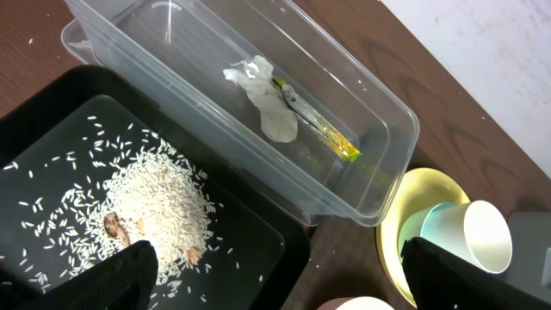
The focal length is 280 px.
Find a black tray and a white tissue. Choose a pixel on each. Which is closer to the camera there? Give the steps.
Black tray: at (45, 128), depth ≈ 24.2 cm
White tissue: at (251, 77), depth ≈ 30.1 cm
Depths: 24.2 < 30.1
Closer to the camera: black tray
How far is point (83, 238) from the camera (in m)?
0.237
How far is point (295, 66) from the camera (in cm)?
33.6
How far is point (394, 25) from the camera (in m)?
0.466
